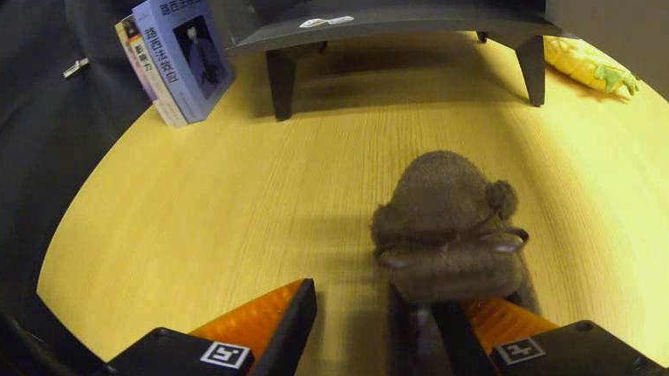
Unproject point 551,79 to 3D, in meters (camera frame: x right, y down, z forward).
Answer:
(0.302, -0.171, 0.289)

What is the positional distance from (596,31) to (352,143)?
264 mm

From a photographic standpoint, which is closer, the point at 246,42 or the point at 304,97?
the point at 246,42

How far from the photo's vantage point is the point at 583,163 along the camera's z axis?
193 millimetres

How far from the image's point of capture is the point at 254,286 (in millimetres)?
212

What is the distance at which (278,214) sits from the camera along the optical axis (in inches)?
10.13

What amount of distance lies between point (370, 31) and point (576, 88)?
306mm

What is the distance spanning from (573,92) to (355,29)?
30.3cm

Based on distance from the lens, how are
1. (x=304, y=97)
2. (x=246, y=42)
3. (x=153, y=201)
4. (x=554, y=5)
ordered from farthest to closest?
(x=304, y=97) > (x=153, y=201) > (x=246, y=42) > (x=554, y=5)

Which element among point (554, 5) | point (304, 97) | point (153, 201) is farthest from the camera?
point (304, 97)

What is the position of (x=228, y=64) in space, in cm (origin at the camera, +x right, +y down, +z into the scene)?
(-21.4, -26.5, 47.7)

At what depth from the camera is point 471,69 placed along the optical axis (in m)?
0.34

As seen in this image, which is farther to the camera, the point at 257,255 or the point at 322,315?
the point at 257,255

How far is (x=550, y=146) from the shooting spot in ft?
0.72

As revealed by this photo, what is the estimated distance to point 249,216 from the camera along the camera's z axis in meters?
0.26

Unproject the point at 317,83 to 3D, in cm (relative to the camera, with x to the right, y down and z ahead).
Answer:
(-2.9, -18.3, 41.3)

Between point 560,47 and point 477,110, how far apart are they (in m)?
0.21

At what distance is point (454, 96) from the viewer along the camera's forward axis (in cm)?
30.8

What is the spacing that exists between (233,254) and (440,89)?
31.9cm

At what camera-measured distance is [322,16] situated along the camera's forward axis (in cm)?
27.0

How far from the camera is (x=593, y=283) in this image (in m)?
0.13

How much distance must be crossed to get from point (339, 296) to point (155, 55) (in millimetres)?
418

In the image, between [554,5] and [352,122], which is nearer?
[554,5]
